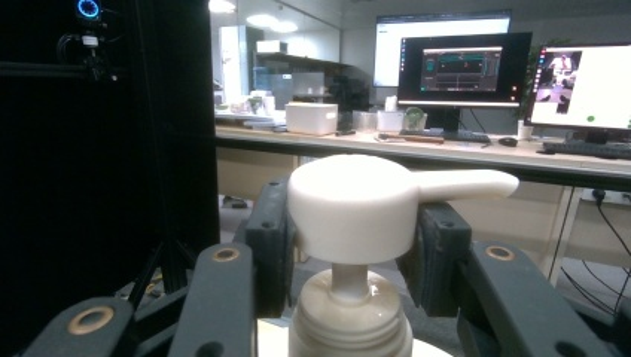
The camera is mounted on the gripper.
Between the spot at pixel (512, 213) and the spot at pixel (46, 186), the object deeper in the scene is the spot at pixel (512, 213).
Looking at the spot at pixel (319, 327) and the spot at pixel (548, 63), what sits nearer the lens is the spot at pixel (319, 327).
The distance between the camera and the spot at pixel (61, 146) comes out to 1106 mm.
From where the picture was taken, the spot at pixel (113, 103) is about 1224 mm away.
Along the camera's viewing axis, the spot at pixel (70, 149) is 1132 mm out.
The spot at pixel (113, 103) lies at a distance from the spot at pixel (548, 63) of about 1850 mm.
